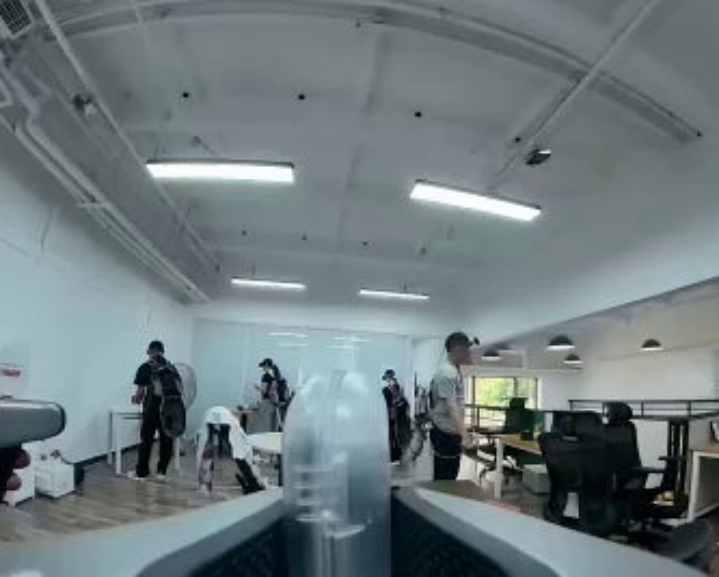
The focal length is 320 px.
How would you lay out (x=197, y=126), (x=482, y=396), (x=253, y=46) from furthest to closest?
(x=482, y=396) → (x=197, y=126) → (x=253, y=46)

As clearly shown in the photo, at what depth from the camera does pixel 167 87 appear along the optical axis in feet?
8.234

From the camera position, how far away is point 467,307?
641.5 cm

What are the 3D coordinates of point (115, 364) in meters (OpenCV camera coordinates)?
(-3.378, 0.949, 3.803)

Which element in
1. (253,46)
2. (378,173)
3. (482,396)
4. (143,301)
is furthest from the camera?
(482,396)

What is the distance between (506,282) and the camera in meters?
5.154

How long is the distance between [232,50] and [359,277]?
4.643 meters

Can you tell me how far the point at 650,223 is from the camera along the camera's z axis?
258.6 centimetres

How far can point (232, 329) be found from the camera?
5.968 m

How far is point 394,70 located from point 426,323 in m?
4.645

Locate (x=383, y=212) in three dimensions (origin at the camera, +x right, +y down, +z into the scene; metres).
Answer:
(0.336, -1.086, 4.660)

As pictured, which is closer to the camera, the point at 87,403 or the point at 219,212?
the point at 87,403

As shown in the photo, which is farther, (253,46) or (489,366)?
(489,366)

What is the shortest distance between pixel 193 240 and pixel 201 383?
2635mm

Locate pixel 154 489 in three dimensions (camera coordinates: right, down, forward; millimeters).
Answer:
(-2177, 2035, 2676)

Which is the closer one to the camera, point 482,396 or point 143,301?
point 143,301

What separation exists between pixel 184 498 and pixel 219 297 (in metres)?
4.142

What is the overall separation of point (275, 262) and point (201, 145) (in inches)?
126.03

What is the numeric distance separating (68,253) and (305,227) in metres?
3.321

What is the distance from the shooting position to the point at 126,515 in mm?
1999

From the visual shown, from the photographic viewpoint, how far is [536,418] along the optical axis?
3.742m

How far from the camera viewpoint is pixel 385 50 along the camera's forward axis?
225.0cm

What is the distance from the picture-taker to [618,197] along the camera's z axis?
301.4 centimetres
